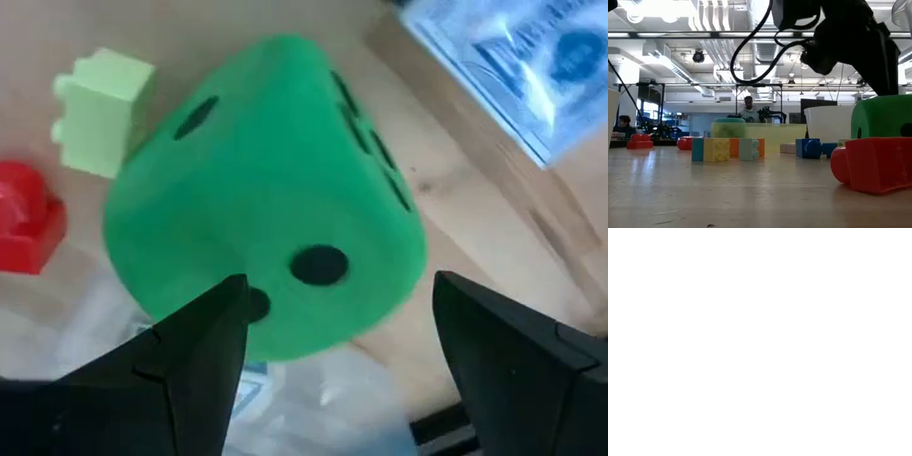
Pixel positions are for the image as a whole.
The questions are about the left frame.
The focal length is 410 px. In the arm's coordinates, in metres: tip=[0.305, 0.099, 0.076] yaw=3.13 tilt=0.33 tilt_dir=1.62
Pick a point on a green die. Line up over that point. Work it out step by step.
Green die: at (268, 190)
Going straight down, the gripper lands at: (348, 276)
Error right in the image ≈ -0.020 m
Error up in the image ≈ 0.028 m
Image right, in the arm's axes = (cos(yaw), sin(yaw)) = (cos(3.13), sin(3.13)) = (-1.000, 0.012)
Image up, in the arm's axes = (-sin(yaw), cos(yaw)) = (-0.012, -1.000)
Move = error right * image right + error up * image up = -0.020 * (-1.000, 0.012) + 0.028 * (-0.012, -1.000) = (0.020, -0.028) m
Target = tip + move = (0.305, 0.099) + (0.020, -0.028) = (0.325, 0.071) m
Length of the move = sqrt(0.020^2 + (-0.028)^2) = 0.034 m
Lined up before the move (within 0.02 m)? 0.034 >= 0.02, so no
